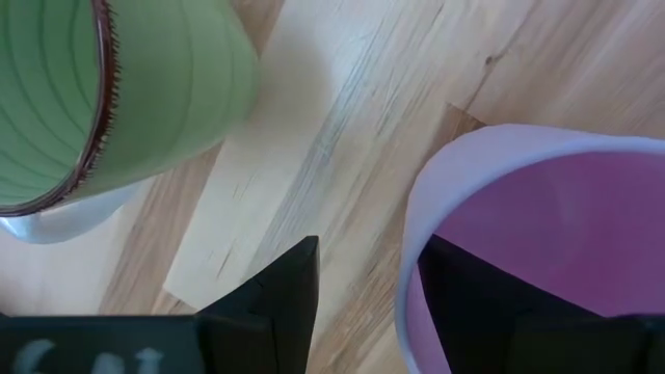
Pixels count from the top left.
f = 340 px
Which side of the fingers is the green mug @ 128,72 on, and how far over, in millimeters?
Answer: Approximately 57mm to the left.
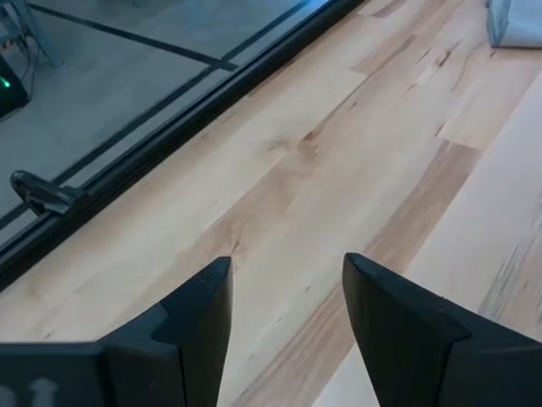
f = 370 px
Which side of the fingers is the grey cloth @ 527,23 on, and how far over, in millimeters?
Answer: Approximately 260mm to the right.
